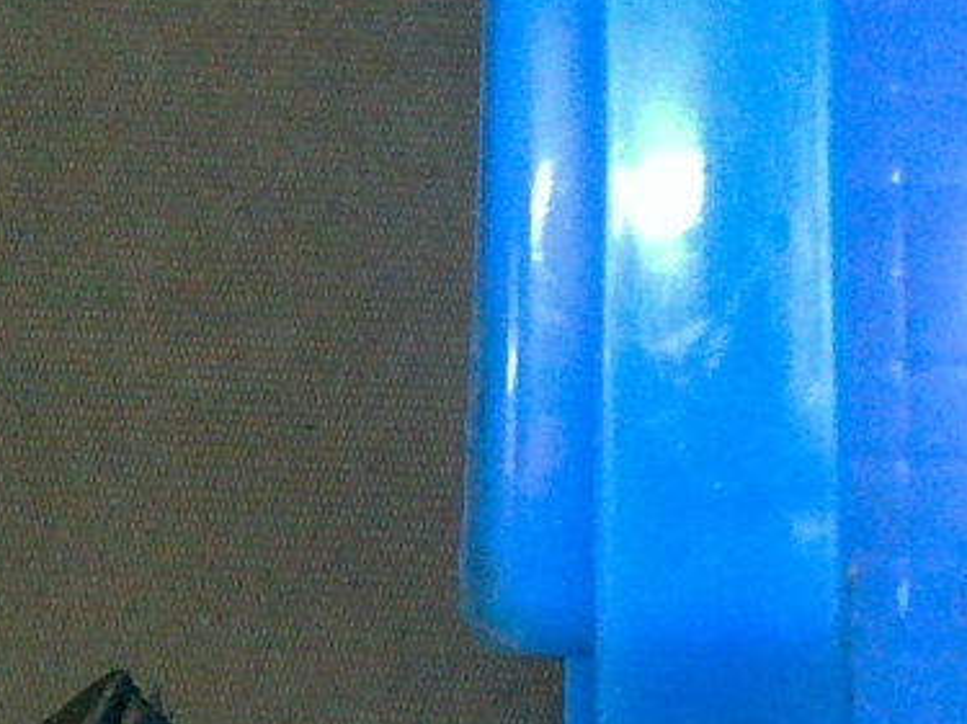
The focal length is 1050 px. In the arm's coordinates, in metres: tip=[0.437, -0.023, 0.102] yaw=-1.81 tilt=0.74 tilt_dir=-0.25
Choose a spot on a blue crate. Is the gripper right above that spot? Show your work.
Blue crate: at (888, 377)
Where the gripper would land: (594, 720)
Error right in the picture ≈ 0.078 m
Error up in the picture ≈ 0.070 m
Picture right, in the arm's axes = (cos(yaw), sin(yaw)) = (cos(-1.81), sin(-1.81)) = (-0.237, -0.972)
Picture up, in the arm's axes = (-sin(yaw), cos(yaw)) = (0.972, -0.237)
Move = error right × picture right + error up × picture up = 0.078 × (-0.237, -0.972) + 0.070 × (0.972, -0.237) = (0.050, -0.092) m
New position = tip + move = (0.437, -0.023) + (0.050, -0.092) = (0.487, -0.115) m
Distance to move = √(0.050² + (-0.092)²) = 0.105 m
Lined up (within 0.02 m)? 0.105 ≥ 0.02, so no
